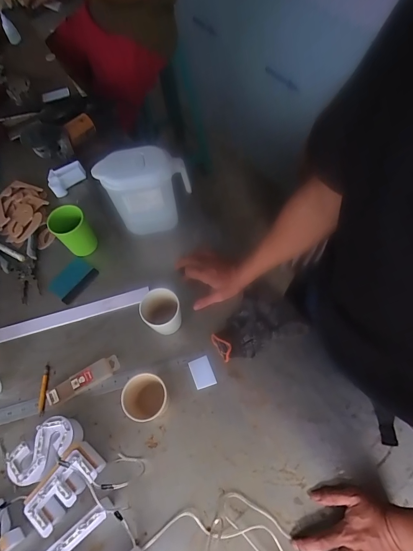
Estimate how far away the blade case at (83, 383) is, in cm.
59.3
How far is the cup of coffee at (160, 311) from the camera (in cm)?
60.6
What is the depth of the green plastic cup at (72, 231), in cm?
68.2
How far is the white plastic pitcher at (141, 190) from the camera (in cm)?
68.7
